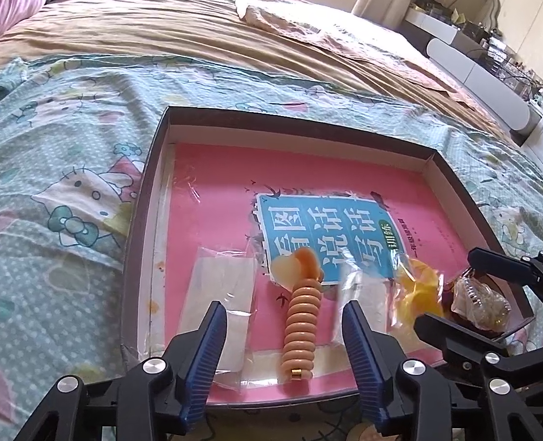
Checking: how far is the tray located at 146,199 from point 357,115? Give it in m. Just about 0.330 meters.
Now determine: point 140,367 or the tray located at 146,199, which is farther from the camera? The tray located at 146,199 is further.
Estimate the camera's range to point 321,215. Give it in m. 0.241 meters from the camera.
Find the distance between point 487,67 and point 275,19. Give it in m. Straight line: 1.866 meters.
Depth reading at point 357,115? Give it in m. Looks like 0.403 meters.
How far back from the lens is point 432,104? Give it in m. I'd say 0.582 meters.
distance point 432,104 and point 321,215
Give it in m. roughly 0.538 meters
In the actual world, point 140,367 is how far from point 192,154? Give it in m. It's about 0.213 meters.
